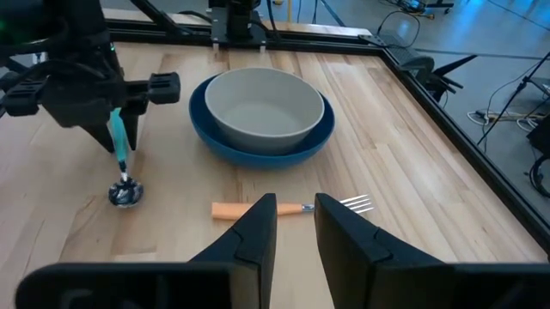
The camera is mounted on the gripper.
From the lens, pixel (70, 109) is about 26.1 centimeters away.
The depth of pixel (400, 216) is 36.7 centimeters.
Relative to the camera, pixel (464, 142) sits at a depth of 48.0 centimeters.
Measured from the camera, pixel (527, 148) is 210.1 centimeters away.
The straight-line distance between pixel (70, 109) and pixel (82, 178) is 12.1 centimeters.
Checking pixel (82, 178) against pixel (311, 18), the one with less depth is pixel (82, 178).
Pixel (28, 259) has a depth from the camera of 27.3 centimeters.
